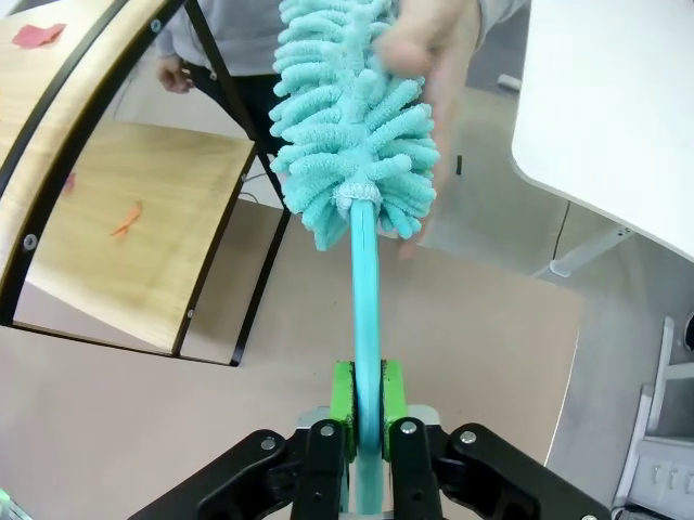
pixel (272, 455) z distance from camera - 0.094m
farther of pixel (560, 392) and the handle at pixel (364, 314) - pixel (560, 392)
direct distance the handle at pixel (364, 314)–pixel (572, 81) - 0.560m
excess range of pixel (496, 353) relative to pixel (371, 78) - 0.269m
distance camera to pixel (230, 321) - 0.477m
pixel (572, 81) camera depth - 0.468m
